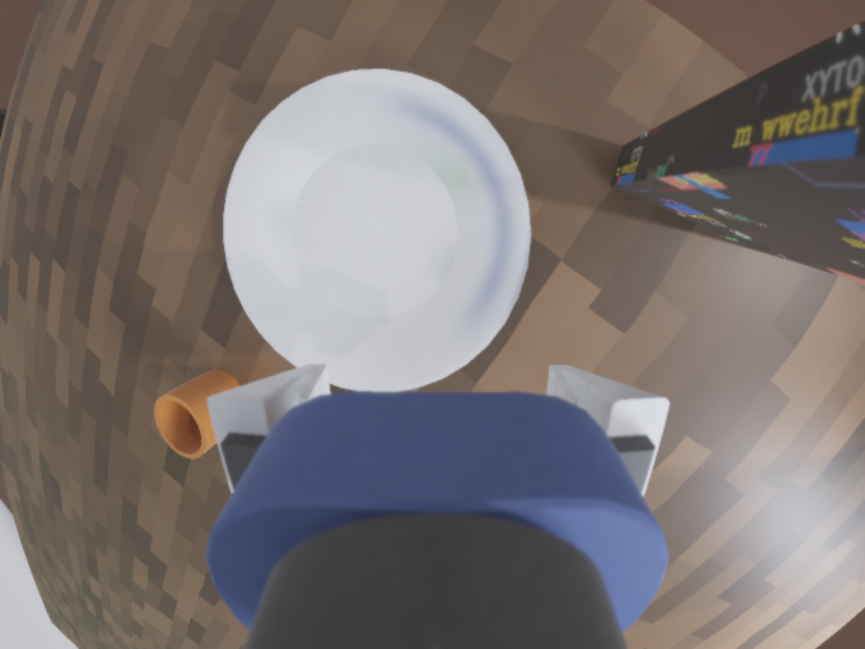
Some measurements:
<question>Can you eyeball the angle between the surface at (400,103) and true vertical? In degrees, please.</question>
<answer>60 degrees.</answer>
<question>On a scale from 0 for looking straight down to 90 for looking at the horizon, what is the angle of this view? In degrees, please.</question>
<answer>20 degrees.</answer>
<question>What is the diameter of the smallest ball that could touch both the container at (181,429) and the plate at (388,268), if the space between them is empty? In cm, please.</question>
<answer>5.7 centimetres.</answer>
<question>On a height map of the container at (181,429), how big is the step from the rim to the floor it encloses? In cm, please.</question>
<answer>4.5 centimetres.</answer>
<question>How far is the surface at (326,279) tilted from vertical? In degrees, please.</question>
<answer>90 degrees.</answer>
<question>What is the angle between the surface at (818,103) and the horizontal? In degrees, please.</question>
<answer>90 degrees.</answer>
